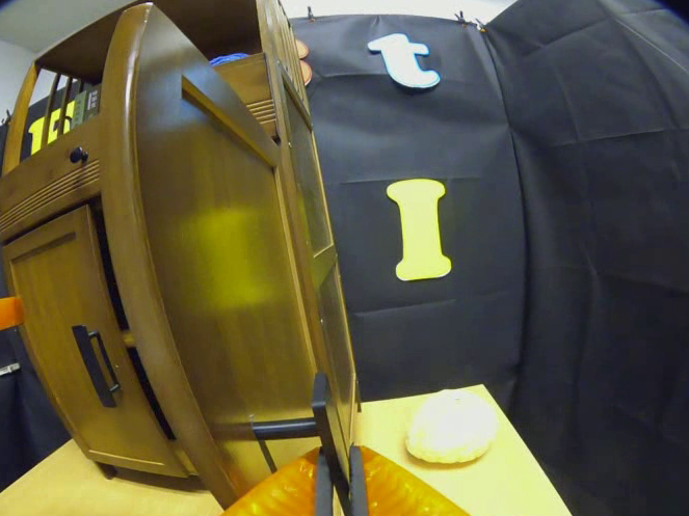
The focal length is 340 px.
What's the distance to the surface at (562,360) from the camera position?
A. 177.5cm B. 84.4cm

B. 84.4cm

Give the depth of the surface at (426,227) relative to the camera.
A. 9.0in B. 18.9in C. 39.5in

C. 39.5in

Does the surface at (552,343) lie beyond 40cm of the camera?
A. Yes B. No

A. Yes

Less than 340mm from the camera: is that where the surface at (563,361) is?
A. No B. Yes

A. No

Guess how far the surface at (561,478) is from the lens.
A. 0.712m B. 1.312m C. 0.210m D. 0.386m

A. 0.712m

